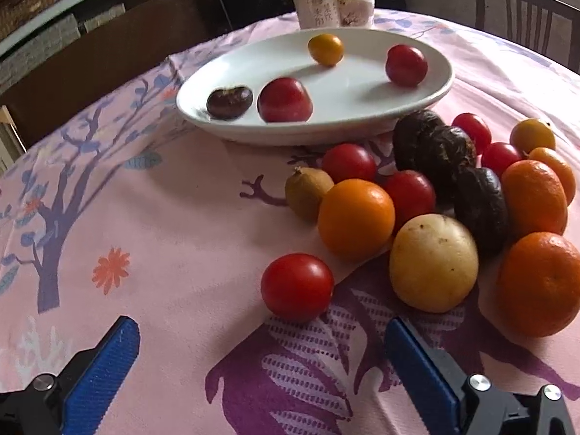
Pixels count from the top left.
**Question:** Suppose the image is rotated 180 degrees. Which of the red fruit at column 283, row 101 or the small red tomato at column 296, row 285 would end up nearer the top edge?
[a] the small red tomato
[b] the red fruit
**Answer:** [a]

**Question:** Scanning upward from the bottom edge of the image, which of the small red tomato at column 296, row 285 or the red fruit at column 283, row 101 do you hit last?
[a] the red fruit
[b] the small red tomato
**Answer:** [a]

